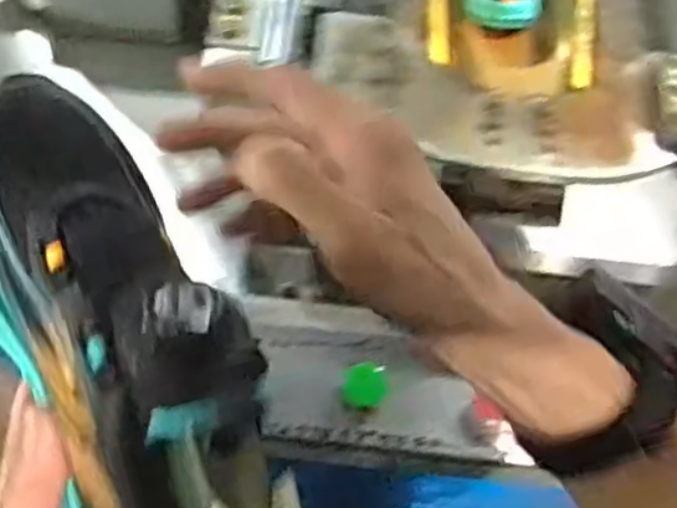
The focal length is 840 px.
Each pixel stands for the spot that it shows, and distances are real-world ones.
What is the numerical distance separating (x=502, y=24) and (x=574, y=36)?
10.8 centimetres

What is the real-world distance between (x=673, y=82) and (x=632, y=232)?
131mm

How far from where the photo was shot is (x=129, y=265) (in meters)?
0.283

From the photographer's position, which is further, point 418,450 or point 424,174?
point 418,450

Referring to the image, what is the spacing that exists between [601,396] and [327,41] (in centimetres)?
45.3

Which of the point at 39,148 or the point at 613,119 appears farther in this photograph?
the point at 613,119

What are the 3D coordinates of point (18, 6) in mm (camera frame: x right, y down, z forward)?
(-417, -321, 1085)

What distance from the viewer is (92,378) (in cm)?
26.8

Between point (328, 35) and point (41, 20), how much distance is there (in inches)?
21.84

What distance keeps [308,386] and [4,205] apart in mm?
501

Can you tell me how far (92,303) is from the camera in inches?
10.86

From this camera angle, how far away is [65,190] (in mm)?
310

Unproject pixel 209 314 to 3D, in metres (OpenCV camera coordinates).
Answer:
(-0.040, 0.019, 0.257)

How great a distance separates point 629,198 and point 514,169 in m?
0.119

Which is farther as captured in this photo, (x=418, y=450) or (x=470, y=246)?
(x=418, y=450)

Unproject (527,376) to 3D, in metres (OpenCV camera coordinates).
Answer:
(0.075, 0.049, 0.336)

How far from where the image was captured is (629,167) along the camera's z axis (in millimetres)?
697

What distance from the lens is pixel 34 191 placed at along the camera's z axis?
12.05 inches

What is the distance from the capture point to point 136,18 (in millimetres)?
1059

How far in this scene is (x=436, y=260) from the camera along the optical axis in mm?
317

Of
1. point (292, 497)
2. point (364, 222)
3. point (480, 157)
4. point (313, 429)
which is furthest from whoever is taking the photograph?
point (313, 429)

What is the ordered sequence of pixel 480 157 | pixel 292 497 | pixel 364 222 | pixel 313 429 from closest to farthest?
1. pixel 292 497
2. pixel 364 222
3. pixel 480 157
4. pixel 313 429

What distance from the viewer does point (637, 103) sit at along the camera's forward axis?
2.420ft
